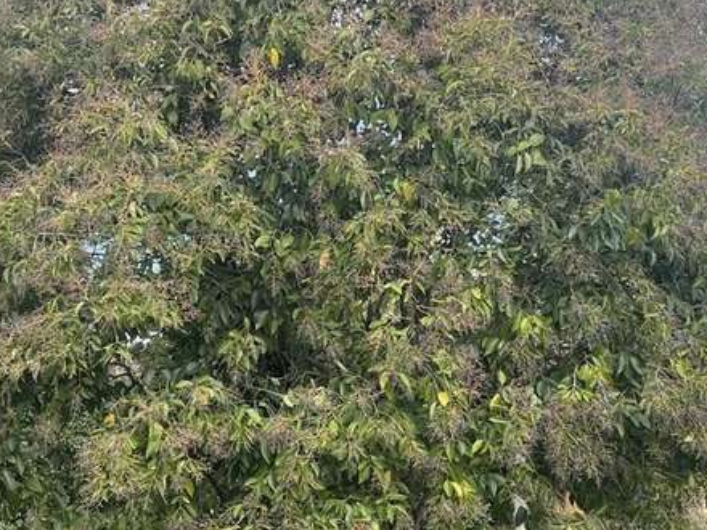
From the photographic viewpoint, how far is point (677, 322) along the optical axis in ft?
17.5

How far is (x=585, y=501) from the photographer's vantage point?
18.4 feet

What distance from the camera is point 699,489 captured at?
6.02 meters

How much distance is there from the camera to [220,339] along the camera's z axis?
4.64 meters

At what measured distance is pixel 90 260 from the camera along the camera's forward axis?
4348 millimetres

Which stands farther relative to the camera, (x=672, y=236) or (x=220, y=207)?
(x=672, y=236)

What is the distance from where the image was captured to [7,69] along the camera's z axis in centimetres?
517

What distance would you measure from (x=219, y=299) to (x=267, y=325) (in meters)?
0.23

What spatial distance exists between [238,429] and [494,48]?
6.43 feet

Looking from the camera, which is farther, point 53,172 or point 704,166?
point 704,166

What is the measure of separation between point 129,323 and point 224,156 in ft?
2.55

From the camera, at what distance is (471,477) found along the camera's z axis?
4656 mm

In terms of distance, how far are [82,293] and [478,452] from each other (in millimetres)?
1706

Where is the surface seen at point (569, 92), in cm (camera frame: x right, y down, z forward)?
(93, -76, 497)

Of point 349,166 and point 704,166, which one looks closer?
point 349,166

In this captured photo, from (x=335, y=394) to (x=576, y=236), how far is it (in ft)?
4.18

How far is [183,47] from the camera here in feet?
16.0

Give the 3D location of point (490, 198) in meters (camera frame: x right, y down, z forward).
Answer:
(0.58, -0.29, 4.91)

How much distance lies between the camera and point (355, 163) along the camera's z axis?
442cm

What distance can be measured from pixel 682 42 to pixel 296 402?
290 cm

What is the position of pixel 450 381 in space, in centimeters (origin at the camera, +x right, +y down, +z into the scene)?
(37, 45, 441)
